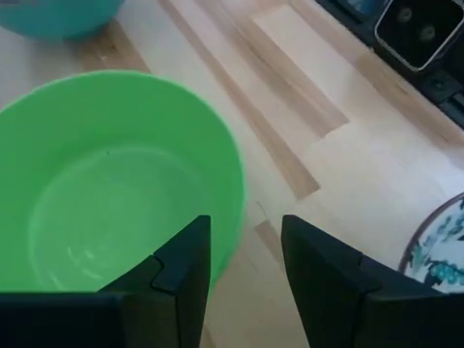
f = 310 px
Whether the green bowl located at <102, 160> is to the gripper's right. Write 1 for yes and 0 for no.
0
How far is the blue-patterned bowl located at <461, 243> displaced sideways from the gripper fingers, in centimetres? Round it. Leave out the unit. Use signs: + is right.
+8
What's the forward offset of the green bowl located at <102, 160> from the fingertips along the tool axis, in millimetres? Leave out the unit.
67
